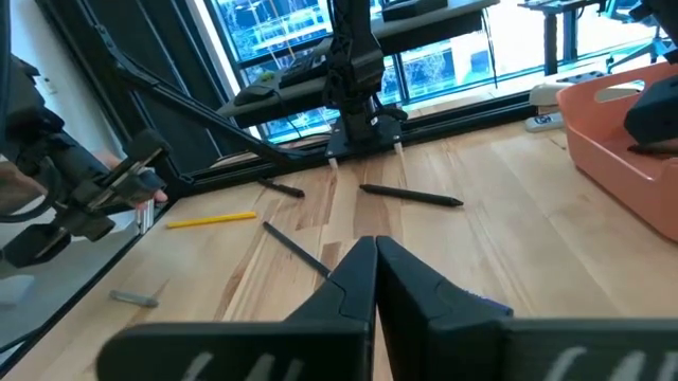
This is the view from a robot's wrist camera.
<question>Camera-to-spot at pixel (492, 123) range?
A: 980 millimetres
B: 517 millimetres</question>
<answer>B</answer>
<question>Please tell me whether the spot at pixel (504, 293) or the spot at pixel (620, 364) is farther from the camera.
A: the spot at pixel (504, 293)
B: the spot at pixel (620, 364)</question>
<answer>A</answer>
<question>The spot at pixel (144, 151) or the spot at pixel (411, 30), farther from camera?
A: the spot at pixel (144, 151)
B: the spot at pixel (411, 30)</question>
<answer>B</answer>
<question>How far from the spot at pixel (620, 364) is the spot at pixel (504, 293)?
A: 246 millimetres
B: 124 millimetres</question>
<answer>A</answer>
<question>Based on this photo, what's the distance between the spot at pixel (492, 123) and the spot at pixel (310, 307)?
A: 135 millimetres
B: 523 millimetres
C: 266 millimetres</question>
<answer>B</answer>
